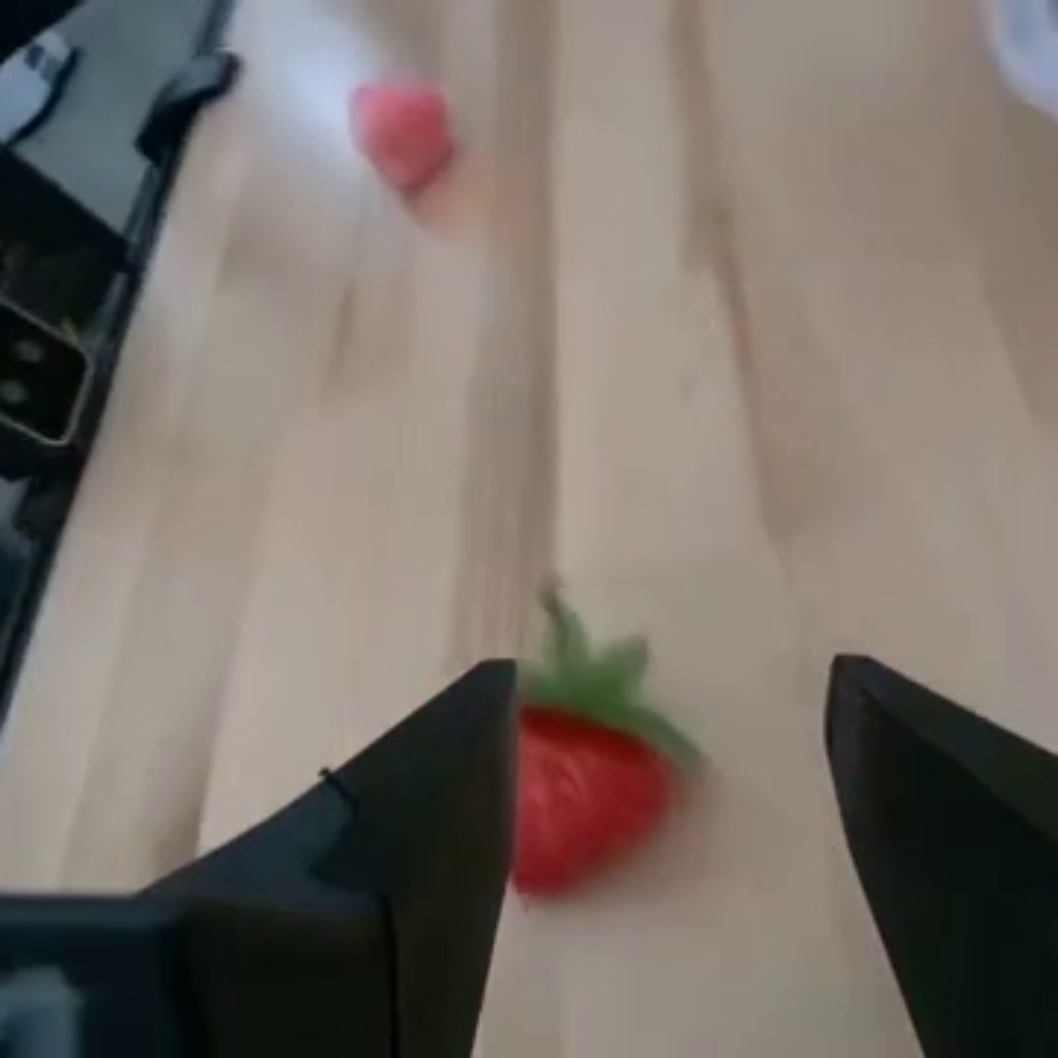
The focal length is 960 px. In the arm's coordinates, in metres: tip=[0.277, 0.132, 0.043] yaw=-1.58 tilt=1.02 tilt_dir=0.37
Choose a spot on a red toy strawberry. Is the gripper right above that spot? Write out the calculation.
Red toy strawberry: pixel (606, 759)
Going straight down, the gripper lands at: (824, 806)
Error right in the picture ~ -0.025 m
Error up in the picture ~ 0.006 m
Picture right, in the arm's axes = (cos(yaw), sin(yaw)) = (cos(-1.58), sin(-1.58)) = (-0.009, -1.000)
Picture up, in the arm's axes = (-sin(yaw), cos(yaw)) = (1.000, -0.009)
Move = error right * picture right + error up * picture up = -0.025 * (-0.009, -1.000) + 0.006 * (1.000, -0.009) = (0.006, 0.025) m
Target = tip + move = (0.277, 0.132) + (0.006, 0.025) = (0.283, 0.157) m
Length of the move = sqrt(0.006**2 + 0.025**2) = 0.026 m
Lined up (within 0.02 m)? 0.026 >= 0.02, so no
